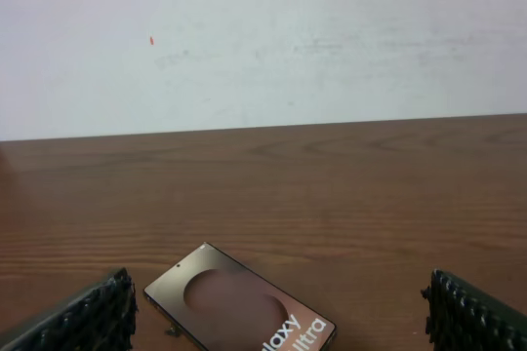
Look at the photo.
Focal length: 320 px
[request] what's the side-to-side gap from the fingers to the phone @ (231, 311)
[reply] 4.9 cm to the left
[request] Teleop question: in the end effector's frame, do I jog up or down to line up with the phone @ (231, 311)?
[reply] down
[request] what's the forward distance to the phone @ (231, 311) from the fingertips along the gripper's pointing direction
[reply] approximately 12.0 cm
